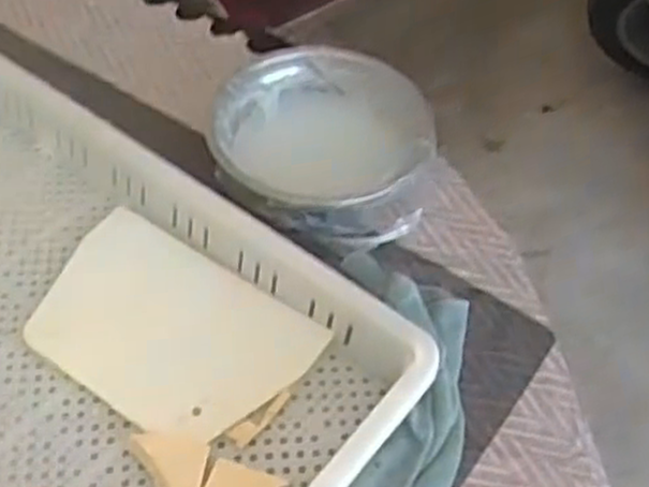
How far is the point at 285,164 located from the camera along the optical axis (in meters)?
0.668

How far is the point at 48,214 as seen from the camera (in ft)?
2.031

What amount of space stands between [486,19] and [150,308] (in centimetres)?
150.6

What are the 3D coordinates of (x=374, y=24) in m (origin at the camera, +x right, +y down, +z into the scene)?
(0.119, -0.519, 2.023)

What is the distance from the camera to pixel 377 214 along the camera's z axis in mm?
646

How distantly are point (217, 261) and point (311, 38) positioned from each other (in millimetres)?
1575

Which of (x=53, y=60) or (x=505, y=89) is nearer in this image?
(x=53, y=60)

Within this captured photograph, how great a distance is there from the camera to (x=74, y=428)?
0.515m

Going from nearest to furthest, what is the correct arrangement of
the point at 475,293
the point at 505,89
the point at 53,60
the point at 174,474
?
the point at 174,474 → the point at 475,293 → the point at 53,60 → the point at 505,89

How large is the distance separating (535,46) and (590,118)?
287 millimetres

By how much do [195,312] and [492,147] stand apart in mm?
1275

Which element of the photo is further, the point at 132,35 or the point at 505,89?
the point at 505,89

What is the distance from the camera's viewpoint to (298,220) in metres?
0.607

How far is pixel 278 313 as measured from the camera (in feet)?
1.855

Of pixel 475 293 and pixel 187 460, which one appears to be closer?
pixel 187 460

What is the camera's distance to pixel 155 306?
0.569 meters

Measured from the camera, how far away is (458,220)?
642 millimetres

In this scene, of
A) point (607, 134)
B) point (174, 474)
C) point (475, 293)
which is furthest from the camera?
point (607, 134)

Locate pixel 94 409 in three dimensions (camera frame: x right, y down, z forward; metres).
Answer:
(-0.143, 0.103, 0.523)

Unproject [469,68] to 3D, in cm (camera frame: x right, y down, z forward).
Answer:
(33.4, -40.5, 198.6)

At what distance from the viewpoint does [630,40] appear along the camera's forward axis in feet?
5.476

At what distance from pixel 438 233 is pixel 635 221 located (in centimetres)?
110.5

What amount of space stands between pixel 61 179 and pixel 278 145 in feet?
0.556
